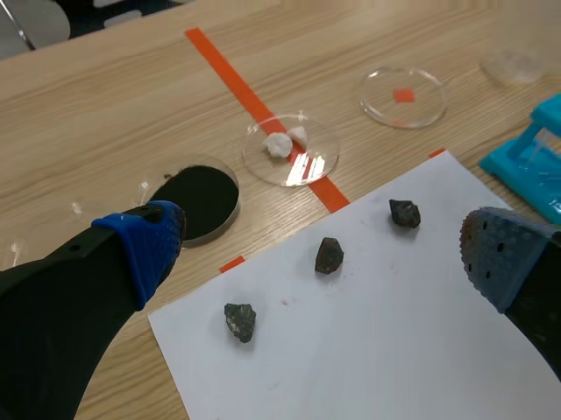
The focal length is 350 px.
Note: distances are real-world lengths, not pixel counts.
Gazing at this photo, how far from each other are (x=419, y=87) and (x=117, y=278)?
1.244 feet

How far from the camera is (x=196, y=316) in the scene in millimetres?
245

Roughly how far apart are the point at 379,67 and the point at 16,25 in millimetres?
786

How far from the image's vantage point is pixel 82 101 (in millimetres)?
368

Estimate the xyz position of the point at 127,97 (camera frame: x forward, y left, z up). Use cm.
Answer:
(37.0, 16.9, 12.9)

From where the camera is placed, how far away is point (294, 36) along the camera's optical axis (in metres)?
0.428

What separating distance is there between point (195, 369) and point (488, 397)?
191 mm

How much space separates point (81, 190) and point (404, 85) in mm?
344

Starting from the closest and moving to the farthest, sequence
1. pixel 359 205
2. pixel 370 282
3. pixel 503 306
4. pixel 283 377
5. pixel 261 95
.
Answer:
1. pixel 503 306
2. pixel 283 377
3. pixel 370 282
4. pixel 359 205
5. pixel 261 95

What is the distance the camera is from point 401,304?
250mm

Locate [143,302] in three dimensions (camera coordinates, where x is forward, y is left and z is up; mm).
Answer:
(97, 40, -24)

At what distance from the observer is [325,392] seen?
0.723 ft

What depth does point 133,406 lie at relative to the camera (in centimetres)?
21.6

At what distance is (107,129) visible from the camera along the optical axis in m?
0.346

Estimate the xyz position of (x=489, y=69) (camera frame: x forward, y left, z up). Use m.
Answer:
(0.386, -0.233, 0.167)

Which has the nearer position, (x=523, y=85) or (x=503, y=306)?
(x=503, y=306)

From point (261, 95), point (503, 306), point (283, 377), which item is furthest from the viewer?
point (261, 95)

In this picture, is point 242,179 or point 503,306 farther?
point 242,179

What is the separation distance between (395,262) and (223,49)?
1.061 ft

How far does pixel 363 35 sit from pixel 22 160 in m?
0.403

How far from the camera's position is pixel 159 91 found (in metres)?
0.376

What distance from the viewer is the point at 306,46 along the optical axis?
16.41 inches

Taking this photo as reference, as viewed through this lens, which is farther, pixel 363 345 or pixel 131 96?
pixel 131 96
